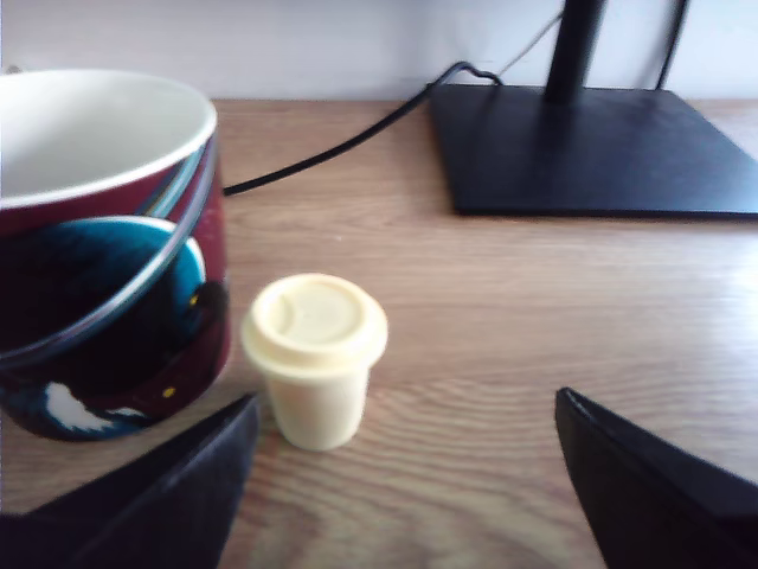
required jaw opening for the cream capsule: 1.4 in
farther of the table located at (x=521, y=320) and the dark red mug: The table
